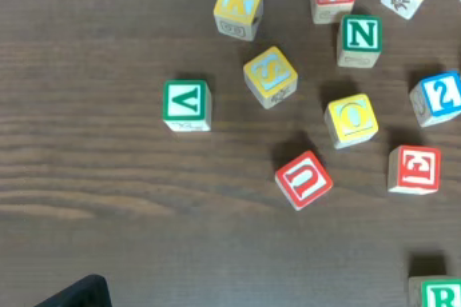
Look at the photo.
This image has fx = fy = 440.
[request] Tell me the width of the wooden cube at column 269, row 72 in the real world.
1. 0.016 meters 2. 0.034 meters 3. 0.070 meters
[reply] 2.
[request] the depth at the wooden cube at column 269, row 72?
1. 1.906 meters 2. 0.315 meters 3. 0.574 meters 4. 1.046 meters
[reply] 2.
